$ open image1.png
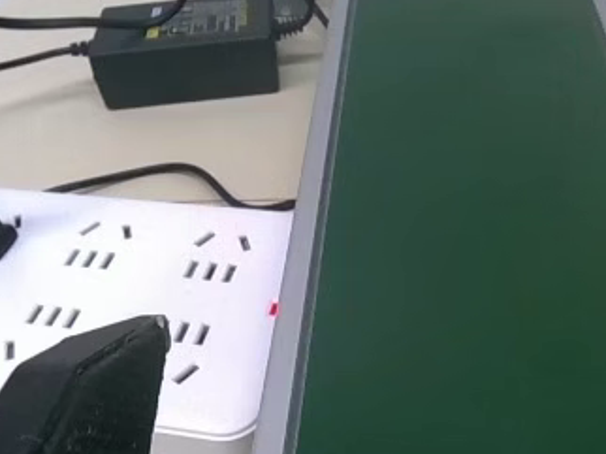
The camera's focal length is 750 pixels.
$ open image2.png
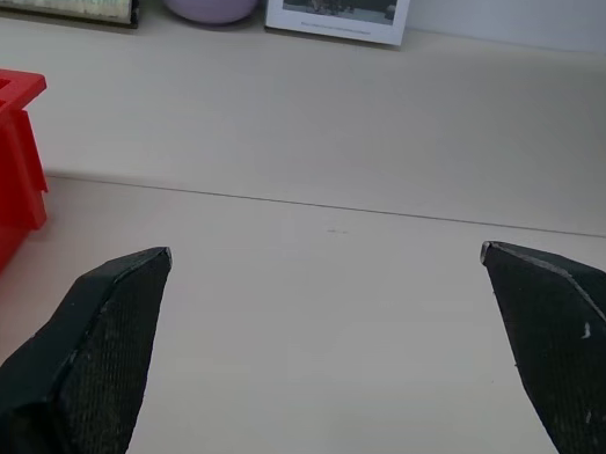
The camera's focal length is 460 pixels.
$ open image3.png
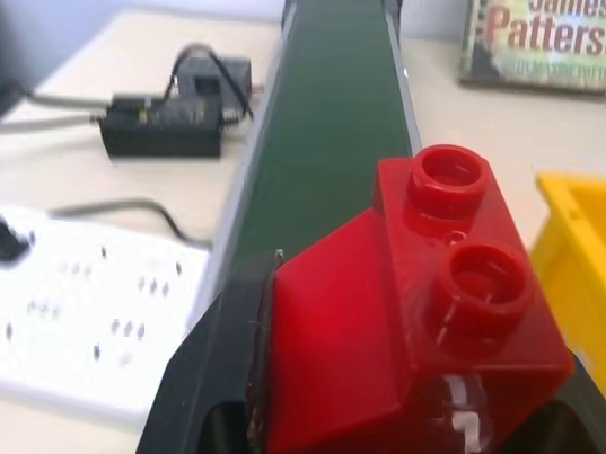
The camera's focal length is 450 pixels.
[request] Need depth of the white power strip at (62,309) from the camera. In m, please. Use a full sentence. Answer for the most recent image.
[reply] The white power strip at (62,309) sits 0.203 m from the camera.
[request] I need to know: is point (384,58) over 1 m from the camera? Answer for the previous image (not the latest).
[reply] No.
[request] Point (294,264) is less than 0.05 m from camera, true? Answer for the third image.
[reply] No.
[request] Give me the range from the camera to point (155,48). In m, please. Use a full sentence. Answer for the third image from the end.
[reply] The picture puts point (155,48) at a depth of 0.350 m.
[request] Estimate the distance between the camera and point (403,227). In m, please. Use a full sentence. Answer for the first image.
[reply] Point (403,227) has a depth from the camera of 0.174 m.
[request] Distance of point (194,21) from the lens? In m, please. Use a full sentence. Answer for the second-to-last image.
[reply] Relative to the camera, point (194,21) sits at a depth of 0.503 m.
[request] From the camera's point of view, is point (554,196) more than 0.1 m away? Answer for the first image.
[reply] Yes.
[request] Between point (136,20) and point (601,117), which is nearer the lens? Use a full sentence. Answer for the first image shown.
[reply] Out of point (601,117) and point (136,20), closest to the camera is point (601,117).
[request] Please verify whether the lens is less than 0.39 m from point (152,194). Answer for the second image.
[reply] Yes.
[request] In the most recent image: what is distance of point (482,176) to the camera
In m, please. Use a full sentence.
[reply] From the lens, point (482,176) is about 0.066 m away.
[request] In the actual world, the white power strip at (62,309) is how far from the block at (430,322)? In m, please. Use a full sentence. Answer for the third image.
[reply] The actual distance between the white power strip at (62,309) and the block at (430,322) is close to 0.193 m.
